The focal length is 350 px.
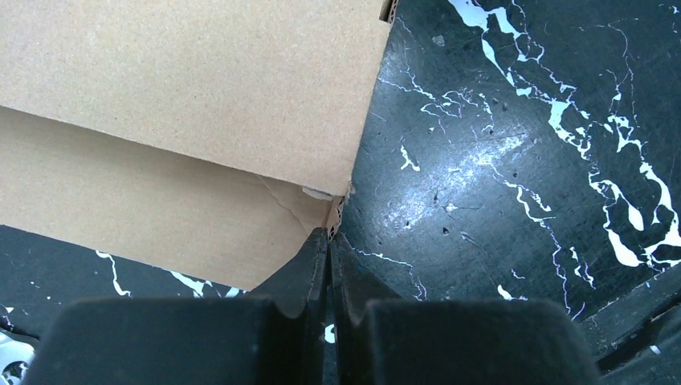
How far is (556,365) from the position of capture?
30 mm

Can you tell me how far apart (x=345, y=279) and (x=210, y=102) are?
7.4 centimetres

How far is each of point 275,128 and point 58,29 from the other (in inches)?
3.11

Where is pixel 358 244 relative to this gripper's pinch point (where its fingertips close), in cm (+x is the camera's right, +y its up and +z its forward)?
(1.6, -0.9, 4.2)

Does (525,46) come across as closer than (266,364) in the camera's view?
No

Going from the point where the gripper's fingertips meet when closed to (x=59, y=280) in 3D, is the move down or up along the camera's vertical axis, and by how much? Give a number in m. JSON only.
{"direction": "down", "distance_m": 0.031}

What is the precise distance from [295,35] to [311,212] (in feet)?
0.278

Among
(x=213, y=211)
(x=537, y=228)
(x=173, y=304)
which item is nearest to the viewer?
(x=173, y=304)

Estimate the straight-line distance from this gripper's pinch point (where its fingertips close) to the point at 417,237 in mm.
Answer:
63

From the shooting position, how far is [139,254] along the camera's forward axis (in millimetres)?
176

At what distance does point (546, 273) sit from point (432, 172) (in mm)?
86

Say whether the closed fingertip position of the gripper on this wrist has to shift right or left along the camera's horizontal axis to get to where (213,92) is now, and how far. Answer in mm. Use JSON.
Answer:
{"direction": "left", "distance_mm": 38}

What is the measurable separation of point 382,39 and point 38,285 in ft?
0.753

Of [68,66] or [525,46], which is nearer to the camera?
[68,66]

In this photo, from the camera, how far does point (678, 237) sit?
0.611ft

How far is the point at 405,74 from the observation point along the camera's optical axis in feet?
0.590

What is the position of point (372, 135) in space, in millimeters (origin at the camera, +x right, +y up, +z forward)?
(20, 32, 184)

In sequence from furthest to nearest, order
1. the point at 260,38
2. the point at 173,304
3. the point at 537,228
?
the point at 537,228
the point at 260,38
the point at 173,304

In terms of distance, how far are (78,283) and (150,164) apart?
0.092 meters

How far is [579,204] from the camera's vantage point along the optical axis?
0.609 feet

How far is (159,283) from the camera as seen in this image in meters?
0.196

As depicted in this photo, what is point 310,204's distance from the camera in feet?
0.567

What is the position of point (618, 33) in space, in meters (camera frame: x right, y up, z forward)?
(0.145, 0.083, 0.174)

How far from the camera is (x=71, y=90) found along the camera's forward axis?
0.381ft

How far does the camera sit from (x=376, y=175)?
0.186 meters

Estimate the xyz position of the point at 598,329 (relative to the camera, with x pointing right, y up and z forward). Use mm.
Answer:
(151, -76, 196)

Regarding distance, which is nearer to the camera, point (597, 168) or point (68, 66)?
point (68, 66)
